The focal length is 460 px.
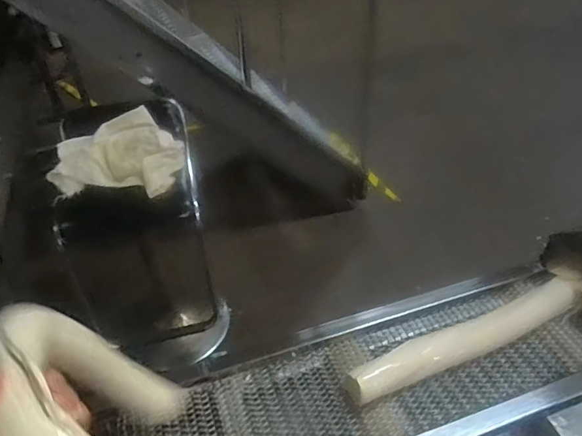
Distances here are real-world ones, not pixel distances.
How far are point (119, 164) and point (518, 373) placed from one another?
3.267ft

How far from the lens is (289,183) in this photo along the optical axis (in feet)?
5.931

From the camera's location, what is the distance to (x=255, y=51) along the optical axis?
7.955 feet

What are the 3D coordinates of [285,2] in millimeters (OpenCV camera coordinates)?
(-27, -1023, 2194)

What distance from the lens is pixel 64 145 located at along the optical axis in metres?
1.252

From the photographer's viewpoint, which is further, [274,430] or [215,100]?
[215,100]

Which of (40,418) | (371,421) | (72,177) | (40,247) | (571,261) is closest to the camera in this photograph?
(40,418)

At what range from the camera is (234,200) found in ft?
6.050

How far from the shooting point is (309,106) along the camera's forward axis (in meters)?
2.485

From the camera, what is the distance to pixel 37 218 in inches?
56.63

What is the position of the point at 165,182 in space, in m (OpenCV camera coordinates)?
(-0.315, -0.090, 1.170)

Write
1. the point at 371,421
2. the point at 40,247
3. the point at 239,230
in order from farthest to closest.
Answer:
1. the point at 239,230
2. the point at 40,247
3. the point at 371,421

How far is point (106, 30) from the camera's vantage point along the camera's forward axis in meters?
1.319

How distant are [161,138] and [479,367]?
0.947 m

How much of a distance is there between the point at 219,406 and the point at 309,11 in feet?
6.527

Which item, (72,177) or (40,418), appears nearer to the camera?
(40,418)

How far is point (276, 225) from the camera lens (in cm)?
187.7

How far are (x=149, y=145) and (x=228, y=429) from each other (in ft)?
2.731

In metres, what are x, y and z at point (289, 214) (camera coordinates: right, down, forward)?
(-0.007, -0.015, 1.843)

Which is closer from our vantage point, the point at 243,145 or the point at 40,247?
the point at 40,247

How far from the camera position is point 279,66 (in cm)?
242.1

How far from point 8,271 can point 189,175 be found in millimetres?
622

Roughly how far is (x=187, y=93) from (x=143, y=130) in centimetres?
39.0
